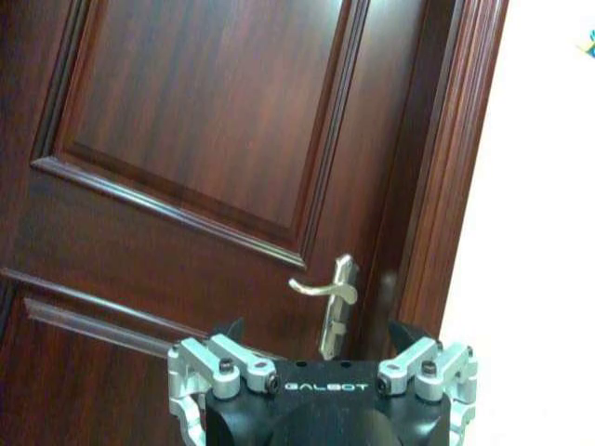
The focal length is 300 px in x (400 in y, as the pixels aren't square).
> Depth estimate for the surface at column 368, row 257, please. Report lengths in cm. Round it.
56 centimetres
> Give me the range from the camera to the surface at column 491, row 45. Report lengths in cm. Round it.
48 centimetres
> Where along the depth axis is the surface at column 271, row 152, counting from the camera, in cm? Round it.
53 centimetres
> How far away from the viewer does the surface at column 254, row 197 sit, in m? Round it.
0.53 metres
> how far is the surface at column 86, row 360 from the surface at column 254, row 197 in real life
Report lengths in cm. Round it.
33 centimetres
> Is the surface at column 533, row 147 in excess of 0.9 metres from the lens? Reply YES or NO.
NO
